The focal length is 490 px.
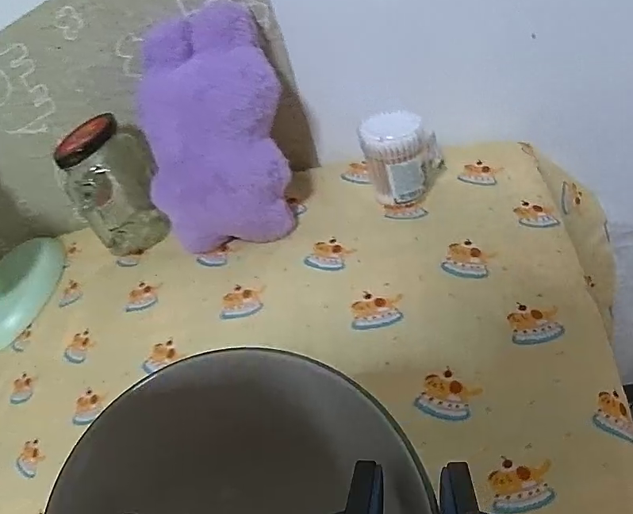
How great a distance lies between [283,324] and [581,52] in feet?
1.220

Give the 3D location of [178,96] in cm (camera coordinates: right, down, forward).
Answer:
(-11.8, -13.8, 38.8)

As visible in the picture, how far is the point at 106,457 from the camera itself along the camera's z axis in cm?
14.1

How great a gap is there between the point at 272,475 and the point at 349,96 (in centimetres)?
39.5

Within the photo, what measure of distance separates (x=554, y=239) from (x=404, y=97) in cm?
20.1

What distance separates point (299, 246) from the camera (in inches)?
17.03

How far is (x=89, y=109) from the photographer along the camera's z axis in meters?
0.481

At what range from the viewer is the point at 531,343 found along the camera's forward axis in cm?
30.3

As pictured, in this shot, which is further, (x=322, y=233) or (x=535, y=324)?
(x=322, y=233)

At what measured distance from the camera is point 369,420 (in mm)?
119

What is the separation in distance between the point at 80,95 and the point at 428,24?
35.6cm

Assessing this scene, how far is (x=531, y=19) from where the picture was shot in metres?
0.382

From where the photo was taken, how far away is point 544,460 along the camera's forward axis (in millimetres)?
245

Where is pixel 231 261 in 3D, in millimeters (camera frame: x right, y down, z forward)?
(-78, 2, 446)

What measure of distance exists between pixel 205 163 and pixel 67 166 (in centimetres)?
14.8

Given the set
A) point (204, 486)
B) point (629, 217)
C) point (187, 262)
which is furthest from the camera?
point (629, 217)

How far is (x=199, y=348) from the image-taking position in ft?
1.259

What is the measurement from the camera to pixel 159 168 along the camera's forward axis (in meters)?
0.435

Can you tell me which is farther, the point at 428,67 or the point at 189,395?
the point at 428,67

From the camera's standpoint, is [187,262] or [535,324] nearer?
[535,324]

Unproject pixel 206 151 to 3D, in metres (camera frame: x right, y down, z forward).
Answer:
(-0.092, -0.089, 0.395)

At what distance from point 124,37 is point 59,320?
0.293m

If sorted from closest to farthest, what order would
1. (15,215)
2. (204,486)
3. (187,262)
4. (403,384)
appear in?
(204,486), (403,384), (187,262), (15,215)
